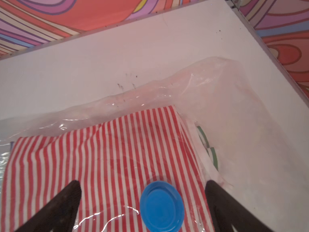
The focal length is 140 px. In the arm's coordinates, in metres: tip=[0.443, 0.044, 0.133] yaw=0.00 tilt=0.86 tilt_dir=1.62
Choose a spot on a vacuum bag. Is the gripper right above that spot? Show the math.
Vacuum bag: at (227, 94)
Spot straight below the gripper: (147, 180)
Gap right in the image ≈ 0.153 m
Gap up in the image ≈ 0.139 m
Image right, in the arm's axes = (cos(yaw), sin(yaw)) = (cos(0.00), sin(0.00)) = (1.000, 0.000)
Image up, in the arm's axes = (-sin(yaw), cos(yaw)) = (0.000, 1.000)
Move = gap right × image right + gap up × image up = 0.153 × (1.000, 0.000) + 0.139 × (0.000, 1.000) = (0.153, 0.139) m
New position = tip + move = (0.443, 0.044) + (0.153, 0.139) = (0.596, 0.183) m
Length of the move = √(0.153² + 0.139²) = 0.207 m
Lined up (within 0.02 m)? 0.207 ≥ 0.02, so no
